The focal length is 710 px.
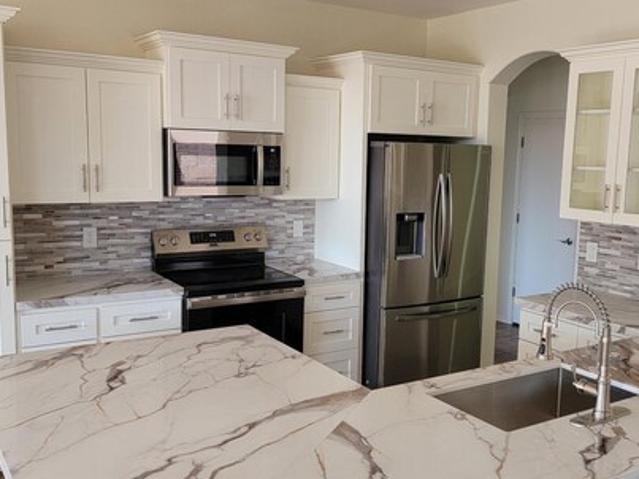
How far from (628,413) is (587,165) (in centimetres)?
197

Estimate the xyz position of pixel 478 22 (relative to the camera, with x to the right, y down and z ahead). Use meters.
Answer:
(1.07, -1.46, 4.71)

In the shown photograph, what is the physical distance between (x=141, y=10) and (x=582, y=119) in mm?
2549

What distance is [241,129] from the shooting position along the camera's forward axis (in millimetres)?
4068

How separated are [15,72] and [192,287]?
135 cm

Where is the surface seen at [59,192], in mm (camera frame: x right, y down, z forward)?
(-1320, -238, 3740)

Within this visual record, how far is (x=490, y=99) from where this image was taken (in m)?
4.62

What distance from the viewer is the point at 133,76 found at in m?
3.83

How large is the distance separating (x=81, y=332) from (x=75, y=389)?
1519 mm

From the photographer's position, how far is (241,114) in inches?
159

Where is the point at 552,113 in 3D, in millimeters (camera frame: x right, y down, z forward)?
(2055, -1114, 6087)

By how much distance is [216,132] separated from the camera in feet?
13.1

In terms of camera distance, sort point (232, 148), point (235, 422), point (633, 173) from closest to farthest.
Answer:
point (235, 422), point (633, 173), point (232, 148)

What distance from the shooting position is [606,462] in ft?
5.35

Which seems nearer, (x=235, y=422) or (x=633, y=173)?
(x=235, y=422)

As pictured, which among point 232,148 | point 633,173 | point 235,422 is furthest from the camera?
point 232,148

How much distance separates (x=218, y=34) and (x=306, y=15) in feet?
2.14

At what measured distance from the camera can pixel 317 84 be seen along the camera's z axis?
172 inches

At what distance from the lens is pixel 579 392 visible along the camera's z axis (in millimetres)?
2364

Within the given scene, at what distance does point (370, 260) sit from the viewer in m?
4.37

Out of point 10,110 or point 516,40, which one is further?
point 516,40

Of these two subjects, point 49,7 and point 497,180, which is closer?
point 49,7

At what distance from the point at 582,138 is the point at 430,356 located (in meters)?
1.67
